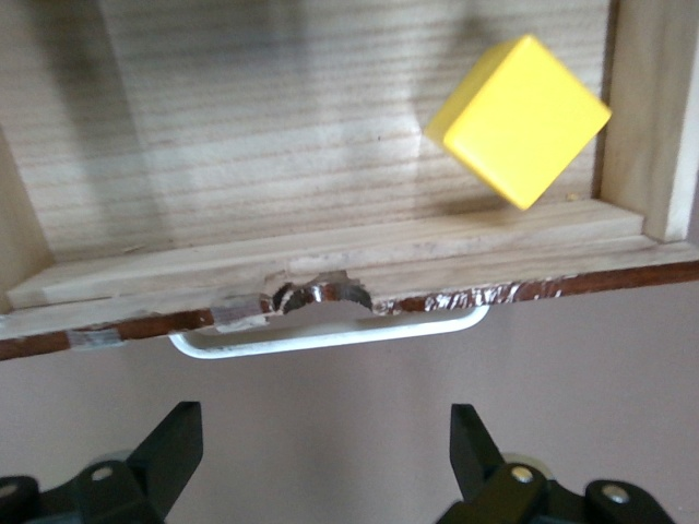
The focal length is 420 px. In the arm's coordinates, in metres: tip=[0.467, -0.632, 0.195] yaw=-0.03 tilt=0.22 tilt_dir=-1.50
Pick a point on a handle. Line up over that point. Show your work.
Handle: pixel (329, 337)
Spot straight below the gripper: (330, 349)
Gap right in the picture ≈ 0.000 m
Gap up in the picture ≈ 0.007 m
Picture right, in the arm's axes = (cos(yaw), sin(yaw)) = (cos(-0.03), sin(-0.03)) = (1.000, -0.030)
Picture up, in the arm's axes = (-sin(yaw), cos(yaw)) = (0.030, 1.000)
Move = gap right × picture right + gap up × picture up = 0.000 × (1.000, -0.030) + 0.007 × (0.030, 1.000) = (0.000, 0.007) m
Target = tip + move = (0.467, -0.632) + (0.000, 0.007) = (0.467, -0.625) m
Distance to move = √(0.000² + 0.007²) = 0.007 m
Lined up before moving (within 0.02 m)? 0.007 < 0.02, so yes
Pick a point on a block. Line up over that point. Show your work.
Block: pixel (519, 121)
Spot straight below the gripper: (330, 349)
Gap right in the picture ≈ 0.080 m
Gap up in the picture ≈ 0.112 m
Picture right, in the arm's axes = (cos(yaw), sin(yaw)) = (cos(-0.03), sin(-0.03)) = (1.000, -0.030)
Picture up, in the arm's axes = (-sin(yaw), cos(yaw)) = (0.030, 1.000)
Move = gap right × picture right + gap up × picture up = 0.080 × (1.000, -0.030) + 0.112 × (0.030, 1.000) = (0.083, 0.110) m
Target = tip + move = (0.467, -0.632) + (0.083, 0.110) = (0.550, -0.522) m
Distance to move = √(0.083² + 0.110²) = 0.138 m
Lined up before moving (within 0.02 m)? 0.138 ≥ 0.02, so no
